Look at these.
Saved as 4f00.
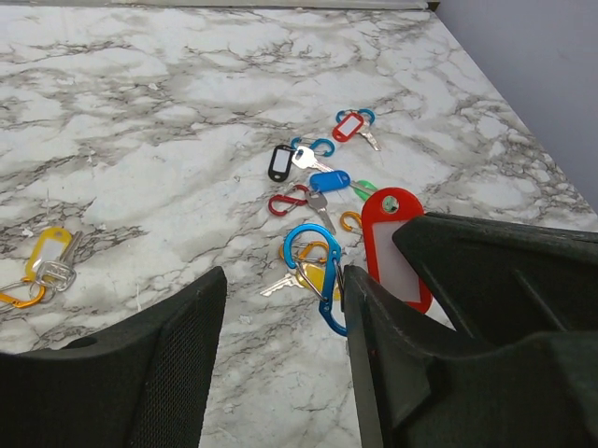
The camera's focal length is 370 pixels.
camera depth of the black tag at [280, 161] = 39 centimeters
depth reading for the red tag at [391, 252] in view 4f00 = 13 centimeters
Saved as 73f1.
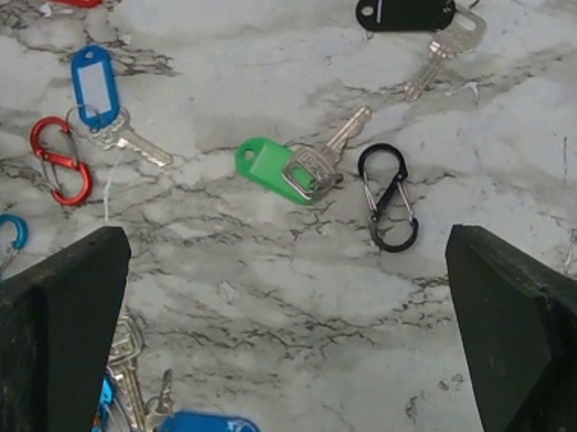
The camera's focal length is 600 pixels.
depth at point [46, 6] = 34 centimeters
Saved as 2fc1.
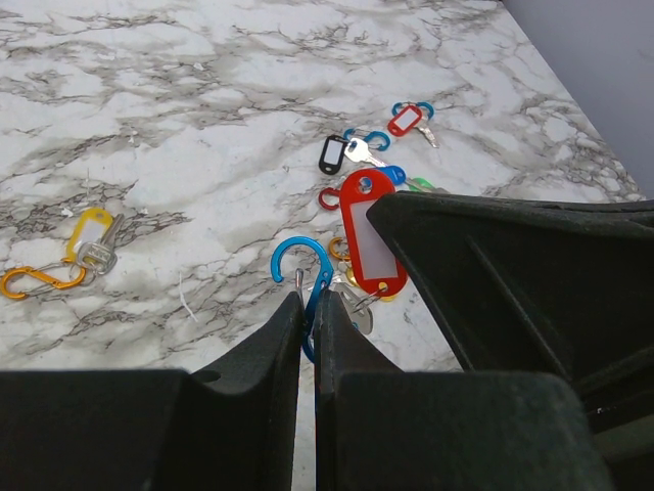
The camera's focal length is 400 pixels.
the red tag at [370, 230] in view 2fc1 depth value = 15 centimeters
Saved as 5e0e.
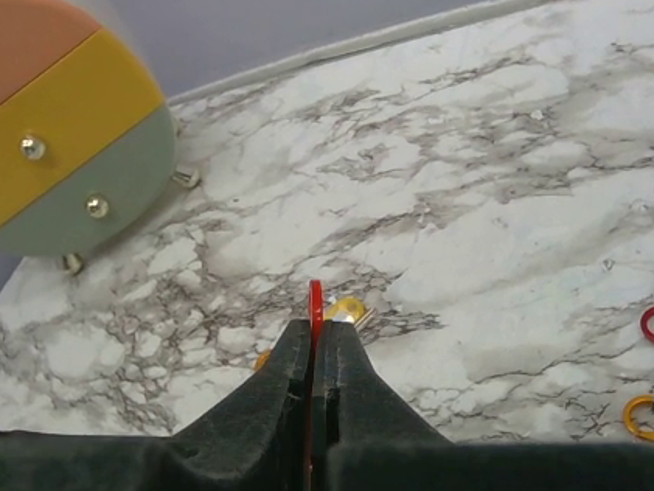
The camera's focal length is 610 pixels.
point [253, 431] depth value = 8 centimeters
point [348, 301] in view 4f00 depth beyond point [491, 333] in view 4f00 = 3 centimeters
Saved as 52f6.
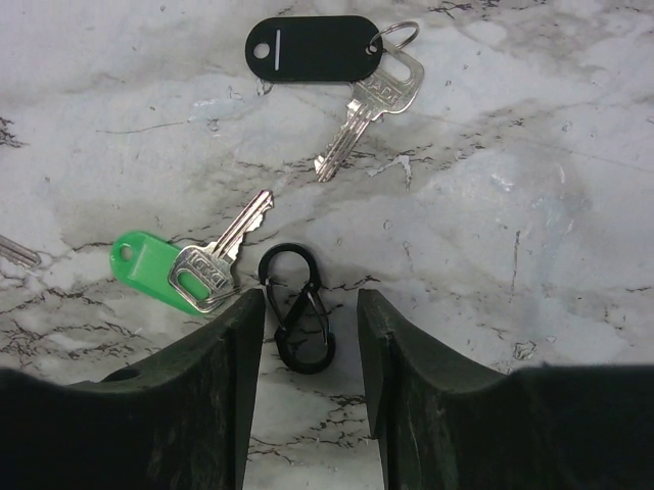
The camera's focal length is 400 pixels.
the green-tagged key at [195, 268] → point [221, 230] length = 2 centimeters
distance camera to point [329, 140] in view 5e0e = 57 centimeters
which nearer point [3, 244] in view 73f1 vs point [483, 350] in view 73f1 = point [483, 350] in view 73f1
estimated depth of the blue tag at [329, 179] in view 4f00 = 40 centimeters
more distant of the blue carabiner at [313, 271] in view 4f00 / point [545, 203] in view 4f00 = point [545, 203] in view 4f00
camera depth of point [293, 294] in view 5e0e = 46 centimeters
